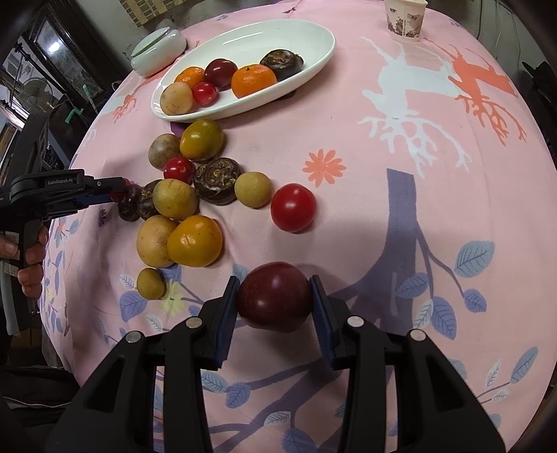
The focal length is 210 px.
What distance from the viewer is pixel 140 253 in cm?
15.5

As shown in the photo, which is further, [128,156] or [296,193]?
[128,156]

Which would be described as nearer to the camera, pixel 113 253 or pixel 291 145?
pixel 291 145

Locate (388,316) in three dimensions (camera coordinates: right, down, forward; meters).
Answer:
(0.075, 0.059, 0.119)

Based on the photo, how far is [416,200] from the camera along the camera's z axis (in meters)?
0.133

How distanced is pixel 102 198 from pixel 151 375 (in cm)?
21.8

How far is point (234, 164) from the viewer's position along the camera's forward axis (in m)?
0.165

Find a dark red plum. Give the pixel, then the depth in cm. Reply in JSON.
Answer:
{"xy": [274, 296], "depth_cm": 9.5}

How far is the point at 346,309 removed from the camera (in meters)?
0.085

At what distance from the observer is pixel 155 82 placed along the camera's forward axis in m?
0.305

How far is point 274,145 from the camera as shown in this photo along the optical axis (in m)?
0.179

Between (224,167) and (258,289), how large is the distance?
0.107m

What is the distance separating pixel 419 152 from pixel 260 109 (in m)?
0.158

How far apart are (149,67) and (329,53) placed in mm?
400

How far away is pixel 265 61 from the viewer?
0.183 metres

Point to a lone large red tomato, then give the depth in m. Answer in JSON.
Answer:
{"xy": [293, 207], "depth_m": 0.135}

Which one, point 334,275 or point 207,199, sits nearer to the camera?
point 334,275

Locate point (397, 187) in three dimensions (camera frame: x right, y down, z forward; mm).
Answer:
(91, -31, 140)

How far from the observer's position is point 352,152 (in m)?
0.157
